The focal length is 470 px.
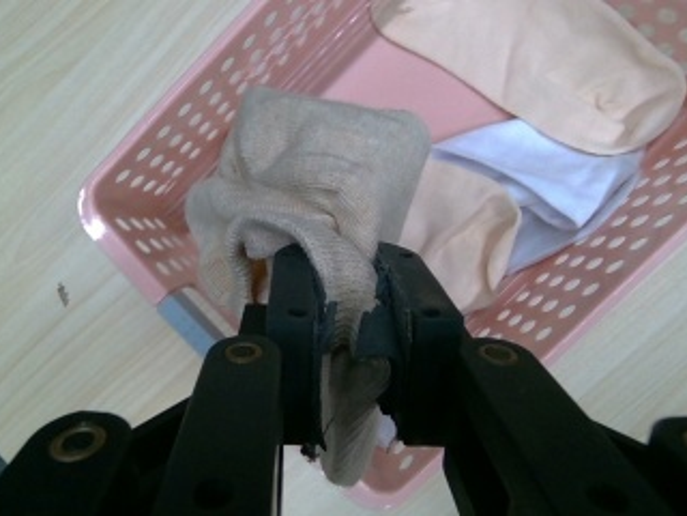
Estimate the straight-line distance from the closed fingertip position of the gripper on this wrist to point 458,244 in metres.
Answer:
0.172

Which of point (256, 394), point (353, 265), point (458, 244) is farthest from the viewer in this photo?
point (458, 244)

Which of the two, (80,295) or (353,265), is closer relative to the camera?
(353,265)

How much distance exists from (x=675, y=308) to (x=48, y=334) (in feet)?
1.328

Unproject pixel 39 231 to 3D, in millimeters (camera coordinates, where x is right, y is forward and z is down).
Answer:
(-204, 295, -18)

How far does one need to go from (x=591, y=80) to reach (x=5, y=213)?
1.251ft

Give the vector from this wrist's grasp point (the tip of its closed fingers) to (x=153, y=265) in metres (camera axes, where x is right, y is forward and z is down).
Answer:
(-0.091, 0.104, -0.004)

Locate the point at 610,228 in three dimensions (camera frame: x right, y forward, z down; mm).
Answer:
(141, 260, -15)

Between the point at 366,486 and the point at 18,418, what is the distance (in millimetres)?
248

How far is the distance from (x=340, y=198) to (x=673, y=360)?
0.300 metres

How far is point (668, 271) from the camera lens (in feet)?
1.000

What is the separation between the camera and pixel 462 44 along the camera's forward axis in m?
0.289

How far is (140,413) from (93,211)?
156 millimetres

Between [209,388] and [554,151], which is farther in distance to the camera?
[554,151]

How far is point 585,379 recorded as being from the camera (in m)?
0.306

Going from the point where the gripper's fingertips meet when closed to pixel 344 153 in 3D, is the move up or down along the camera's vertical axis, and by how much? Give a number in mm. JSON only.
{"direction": "up", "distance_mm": 32}

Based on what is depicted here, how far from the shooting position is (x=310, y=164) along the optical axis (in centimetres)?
10.3

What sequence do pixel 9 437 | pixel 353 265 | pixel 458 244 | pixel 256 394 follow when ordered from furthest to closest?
1. pixel 9 437
2. pixel 458 244
3. pixel 353 265
4. pixel 256 394

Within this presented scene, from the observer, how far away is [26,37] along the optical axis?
0.290m

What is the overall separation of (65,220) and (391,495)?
0.259m

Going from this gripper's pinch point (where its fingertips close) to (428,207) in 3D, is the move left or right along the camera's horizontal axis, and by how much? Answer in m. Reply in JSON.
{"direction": "right", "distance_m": 0.048}

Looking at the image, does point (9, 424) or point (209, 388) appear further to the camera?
point (9, 424)

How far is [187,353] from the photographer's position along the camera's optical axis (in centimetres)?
30.0

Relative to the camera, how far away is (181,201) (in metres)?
0.291

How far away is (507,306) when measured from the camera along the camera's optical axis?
28.0cm

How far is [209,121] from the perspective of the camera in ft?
0.836

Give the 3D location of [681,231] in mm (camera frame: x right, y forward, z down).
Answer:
(146, 214, -12)
